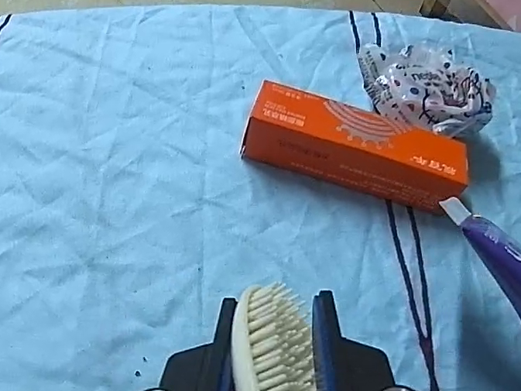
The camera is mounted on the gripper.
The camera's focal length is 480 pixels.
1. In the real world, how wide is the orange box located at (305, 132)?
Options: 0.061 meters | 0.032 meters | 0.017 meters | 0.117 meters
0.032 meters
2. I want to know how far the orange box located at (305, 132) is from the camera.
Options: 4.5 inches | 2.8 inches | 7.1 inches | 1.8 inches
7.1 inches
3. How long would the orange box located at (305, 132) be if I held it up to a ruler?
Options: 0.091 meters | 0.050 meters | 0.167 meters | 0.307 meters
0.091 meters
